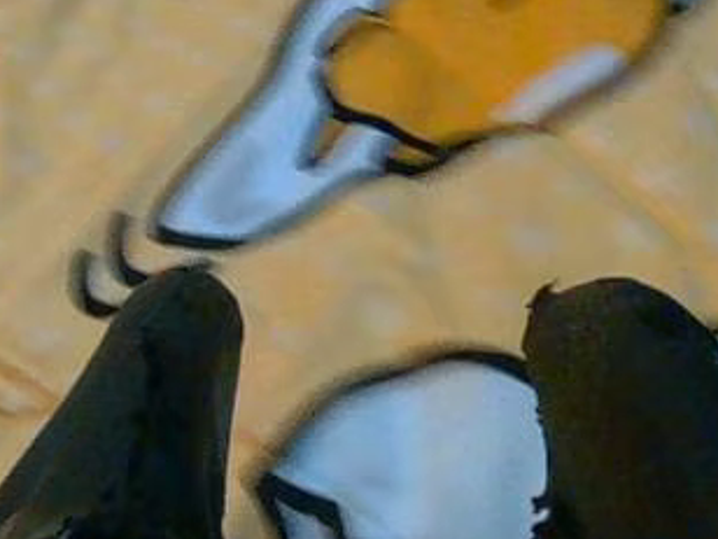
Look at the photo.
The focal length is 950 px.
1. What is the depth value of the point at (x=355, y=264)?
29.4 cm.
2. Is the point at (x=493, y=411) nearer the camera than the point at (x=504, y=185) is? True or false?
True.
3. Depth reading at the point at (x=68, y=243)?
31.7 cm.
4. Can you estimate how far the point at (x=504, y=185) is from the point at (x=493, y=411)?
8.6 cm.
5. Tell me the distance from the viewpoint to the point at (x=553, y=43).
36.0 cm.
